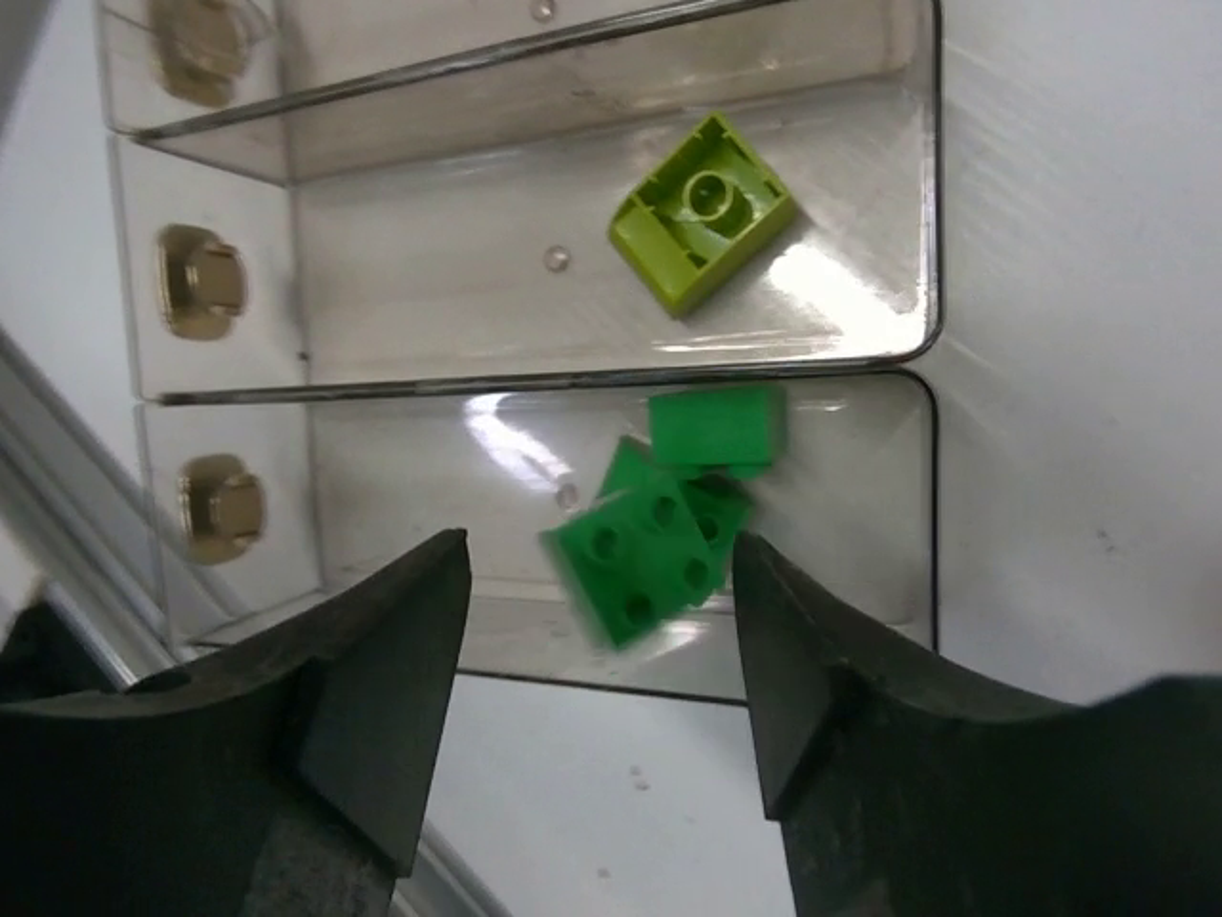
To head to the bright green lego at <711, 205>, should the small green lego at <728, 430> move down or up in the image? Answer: up
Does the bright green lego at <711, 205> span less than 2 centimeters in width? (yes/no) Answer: no
